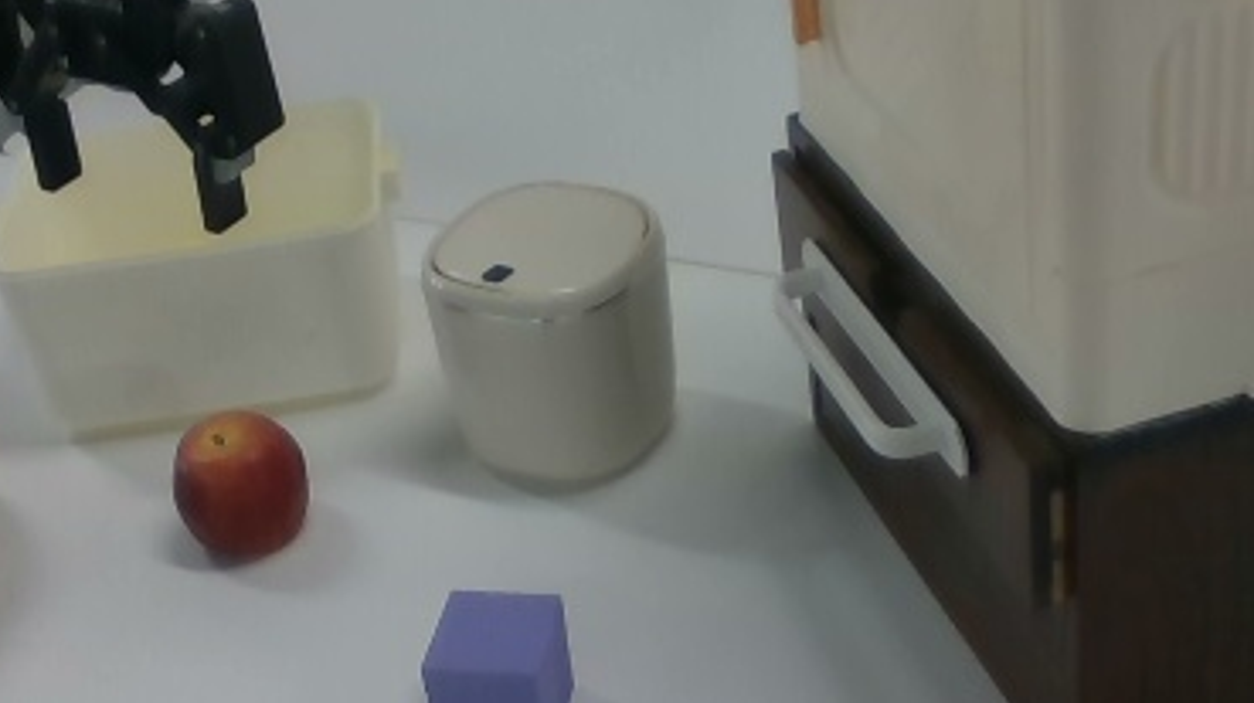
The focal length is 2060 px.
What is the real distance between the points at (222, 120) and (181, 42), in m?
0.04
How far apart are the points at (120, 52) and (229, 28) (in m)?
0.05
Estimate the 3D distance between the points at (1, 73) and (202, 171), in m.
0.11
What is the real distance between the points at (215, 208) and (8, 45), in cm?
12.7
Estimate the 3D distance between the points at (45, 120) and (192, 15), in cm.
11.6
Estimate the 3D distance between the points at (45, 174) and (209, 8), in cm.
13.5
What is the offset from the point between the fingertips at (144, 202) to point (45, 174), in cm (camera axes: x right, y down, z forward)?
-4.4, -1.2, 0.5
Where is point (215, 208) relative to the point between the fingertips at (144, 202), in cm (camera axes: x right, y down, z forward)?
3.8, 0.6, -3.5
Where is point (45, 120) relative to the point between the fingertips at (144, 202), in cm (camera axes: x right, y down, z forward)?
-4.2, -3.5, -0.3
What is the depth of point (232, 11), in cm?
82.0
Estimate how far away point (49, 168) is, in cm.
90.7
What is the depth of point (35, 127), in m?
0.89
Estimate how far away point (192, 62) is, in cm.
85.9
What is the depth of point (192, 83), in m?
0.85
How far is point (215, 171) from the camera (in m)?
0.86
